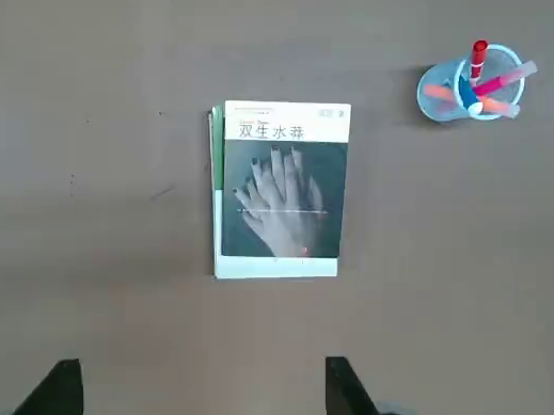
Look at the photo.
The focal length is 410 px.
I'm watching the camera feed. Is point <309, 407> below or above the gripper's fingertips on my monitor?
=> Below
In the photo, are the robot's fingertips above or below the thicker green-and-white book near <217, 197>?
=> Below
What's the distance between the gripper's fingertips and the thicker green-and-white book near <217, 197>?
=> Approx. 42.5 cm
